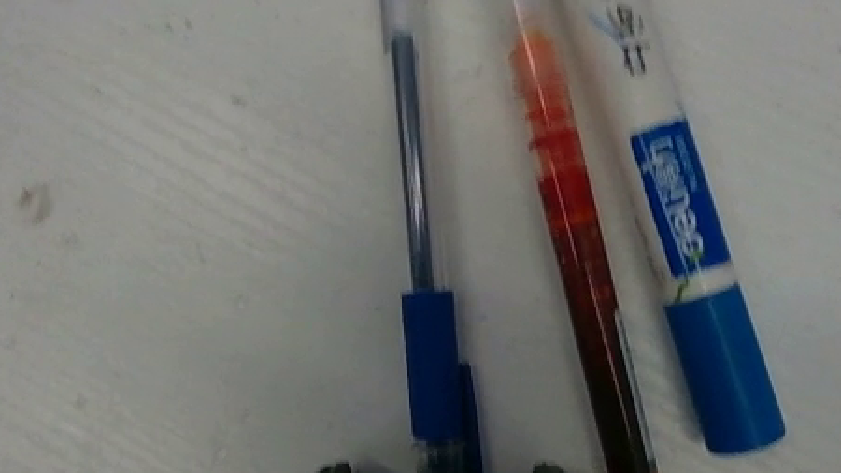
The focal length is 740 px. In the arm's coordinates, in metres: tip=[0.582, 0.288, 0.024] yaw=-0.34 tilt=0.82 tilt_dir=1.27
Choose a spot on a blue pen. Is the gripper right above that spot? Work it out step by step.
Blue pen: at (441, 401)
Spot straight below the gripper: (439, 436)
Gap right in the image ≈ 0.000 m
Gap up in the image ≈ 0.008 m
Image right, in the arm's axes = (cos(yaw), sin(yaw)) = (cos(-0.34), sin(-0.34)) = (0.943, -0.333)
Image up, in the arm's axes = (-sin(yaw), cos(yaw)) = (0.333, 0.943)
Move = gap right · image right + gap up · image up = 0.000 · (0.943, -0.333) + 0.008 · (0.333, 0.943) = (0.003, 0.008) m
Target = tip + move = (0.582, 0.288) + (0.003, 0.008) = (0.585, 0.296) m
Distance to move = √(0.003² + 0.008²) = 0.009 m
Lined up (within 0.02 m)? 0.009 < 0.02, so yes
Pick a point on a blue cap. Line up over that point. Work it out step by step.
Blue cap: at (716, 341)
Spot straight below the gripper: (439, 436)
Gap right in the image ≈ 0.052 m
Gap up in the image ≈ 0.020 m
Image right, in the arm's axes = (cos(yaw), sin(yaw)) = (cos(-0.34), sin(-0.34)) = (0.943, -0.333)
Image up, in the arm's axes = (-sin(yaw), cos(yaw)) = (0.333, 0.943)
Move = gap right · image right + gap up · image up = 0.052 · (0.943, -0.333) + 0.020 · (0.333, 0.943) = (0.056, 0.002) m
Target = tip + move = (0.582, 0.288) + (0.056, 0.002) = (0.638, 0.290) m
Distance to move = √(0.056² + 0.002²) = 0.056 m
Lined up already (within 0.02 m)? 0.056 ≥ 0.02, so no
